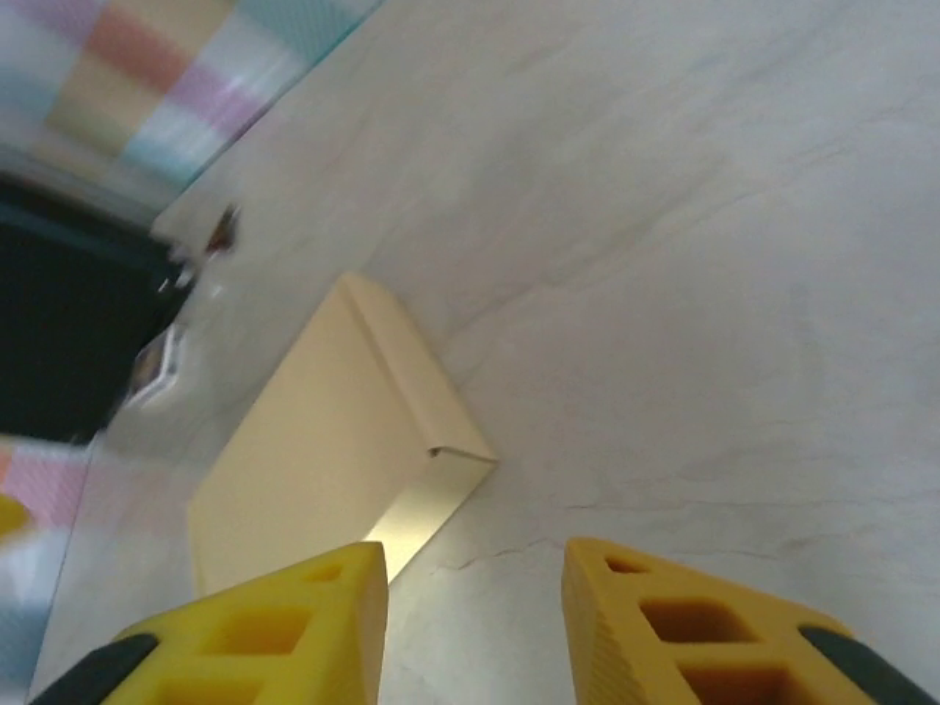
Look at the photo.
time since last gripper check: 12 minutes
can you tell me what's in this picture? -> a yellow two-fingered gripper is over a pale marbled surface with a plain tan box-like object, a dark object to the left and some colorful checked fabric at the edge.
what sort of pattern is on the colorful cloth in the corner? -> pastel checks
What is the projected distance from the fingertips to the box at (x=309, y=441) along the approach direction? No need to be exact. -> 0.19 meters
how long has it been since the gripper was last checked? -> 12 minutes
